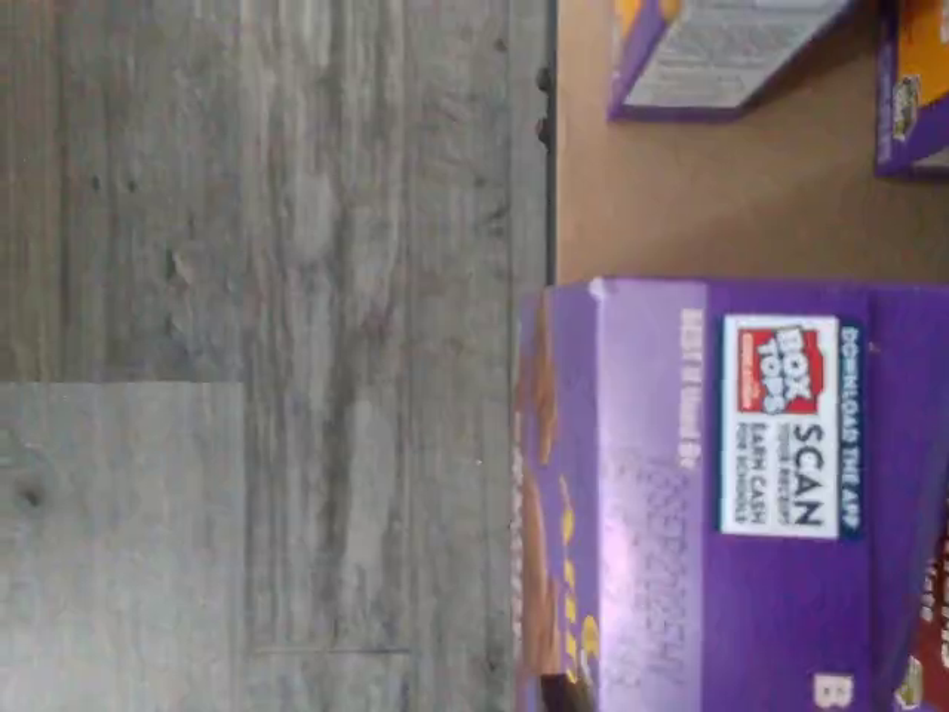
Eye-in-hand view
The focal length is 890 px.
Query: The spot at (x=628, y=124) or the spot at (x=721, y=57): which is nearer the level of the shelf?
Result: It's the spot at (x=628, y=124).
